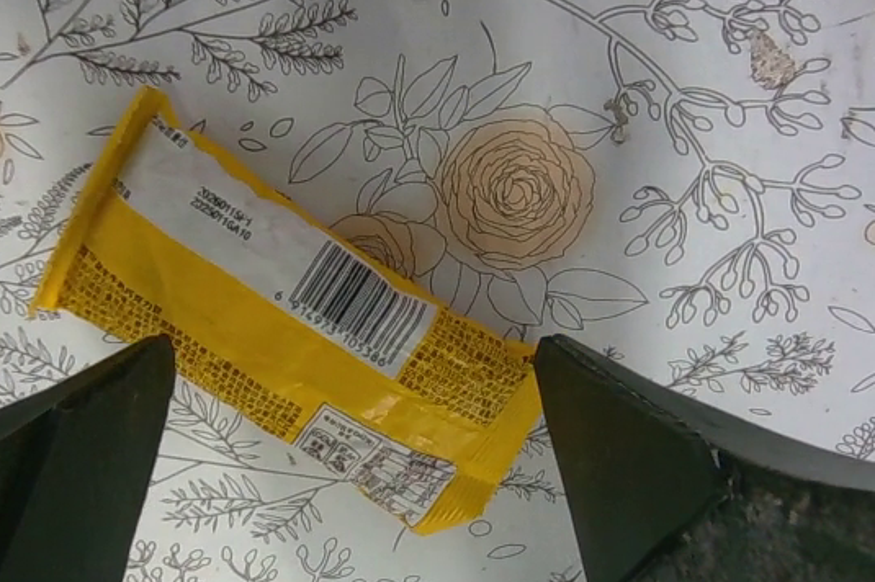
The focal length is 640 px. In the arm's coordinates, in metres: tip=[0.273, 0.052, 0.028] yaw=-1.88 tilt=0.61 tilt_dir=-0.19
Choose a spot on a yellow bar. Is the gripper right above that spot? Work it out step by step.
Yellow bar: pixel (270, 299)
Spot straight below the gripper: (354, 352)
Gap right in the image ≈ -0.019 m
Gap up in the image ≈ 0.013 m
Image right, in the arm's axes = (cos(yaw), sin(yaw)) = (cos(-1.88), sin(-1.88)) = (-0.304, -0.953)
Image up, in the arm's axes = (-sin(yaw), cos(yaw)) = (0.953, -0.304)
Move = gap right × image right + gap up × image up = -0.019 × (-0.304, -0.953) + 0.013 × (0.953, -0.304) = (0.018, 0.014) m
New position = tip + move = (0.273, 0.052) + (0.018, 0.014) = (0.291, 0.066) m
Distance to move = √(0.018² + 0.014²) = 0.023 m
Lined up (within 0.02 m)? 0.023 ≥ 0.02, so no
